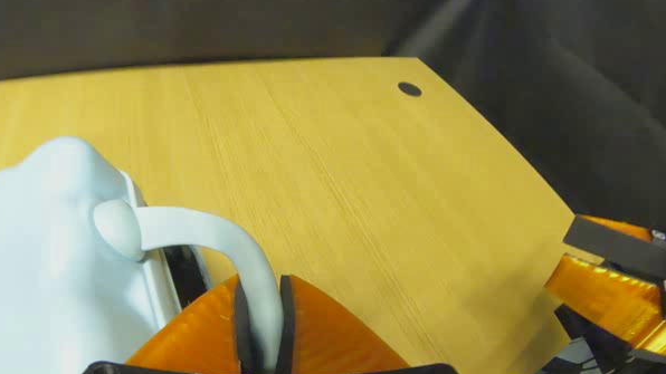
Prompt: How far back from the lens is the surface at column 482, row 284, in meters?
Response: Around 0.440 meters

Prompt: How much distance separates the camera from the surface at column 256, row 117, in meters?
Response: Around 0.539 meters

Prompt: Who is nearer to the camera, the surface at column 362, row 140 or the surface at column 511, row 120?
Response: The surface at column 362, row 140

